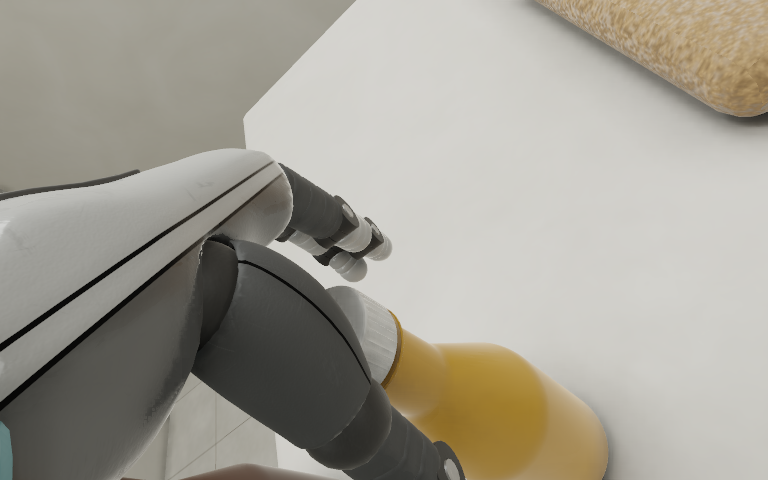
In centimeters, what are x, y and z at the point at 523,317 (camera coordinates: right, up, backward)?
(10.0, -5.6, -31.7)

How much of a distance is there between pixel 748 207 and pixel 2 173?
2.506 m

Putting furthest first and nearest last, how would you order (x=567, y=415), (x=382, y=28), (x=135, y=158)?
(x=135, y=158) > (x=382, y=28) > (x=567, y=415)

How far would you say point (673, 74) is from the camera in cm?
30.0

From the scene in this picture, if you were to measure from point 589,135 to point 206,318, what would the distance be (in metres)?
0.354

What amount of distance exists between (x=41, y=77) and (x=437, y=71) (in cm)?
188.6

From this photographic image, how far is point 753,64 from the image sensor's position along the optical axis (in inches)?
9.86

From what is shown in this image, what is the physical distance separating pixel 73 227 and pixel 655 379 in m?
0.283

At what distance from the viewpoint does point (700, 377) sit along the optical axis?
0.778ft

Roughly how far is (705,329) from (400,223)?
0.877 feet

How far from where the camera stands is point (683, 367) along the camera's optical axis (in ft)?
0.801

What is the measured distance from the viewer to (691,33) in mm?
281

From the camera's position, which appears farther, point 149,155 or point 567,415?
point 149,155

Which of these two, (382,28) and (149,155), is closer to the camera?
(382,28)

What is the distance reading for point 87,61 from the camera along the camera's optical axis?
1733 mm

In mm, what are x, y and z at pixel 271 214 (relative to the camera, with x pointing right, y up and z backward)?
(-29, 6, -112)

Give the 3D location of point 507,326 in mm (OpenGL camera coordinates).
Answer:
(90, -63, -321)

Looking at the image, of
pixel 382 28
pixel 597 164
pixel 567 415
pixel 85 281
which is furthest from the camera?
pixel 382 28

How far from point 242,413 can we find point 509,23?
1.547 meters

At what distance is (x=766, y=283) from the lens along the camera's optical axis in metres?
0.239

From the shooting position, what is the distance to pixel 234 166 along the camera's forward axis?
10.9cm

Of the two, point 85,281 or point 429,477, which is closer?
point 85,281

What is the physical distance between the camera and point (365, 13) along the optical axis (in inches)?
30.27
